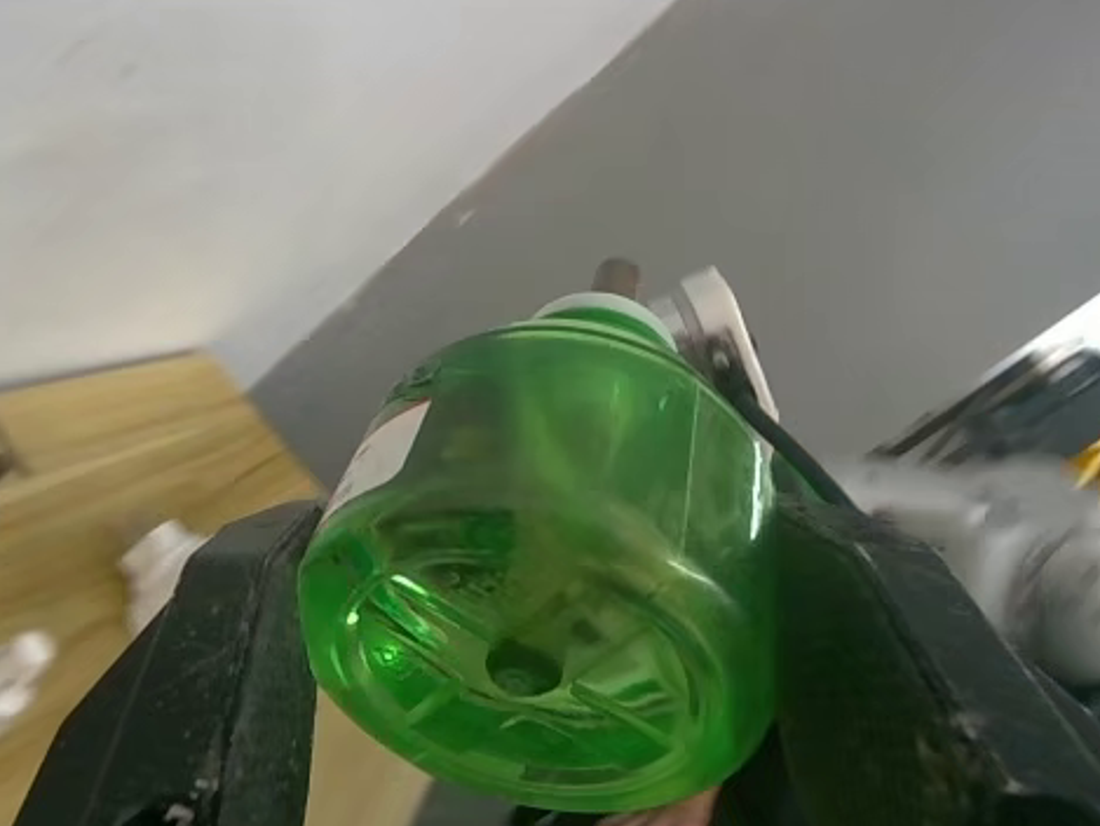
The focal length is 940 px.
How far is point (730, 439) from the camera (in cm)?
9.4
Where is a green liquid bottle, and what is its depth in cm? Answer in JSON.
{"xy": [535, 580], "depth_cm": 8.0}
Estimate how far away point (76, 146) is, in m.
0.317
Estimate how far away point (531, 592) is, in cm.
8.2
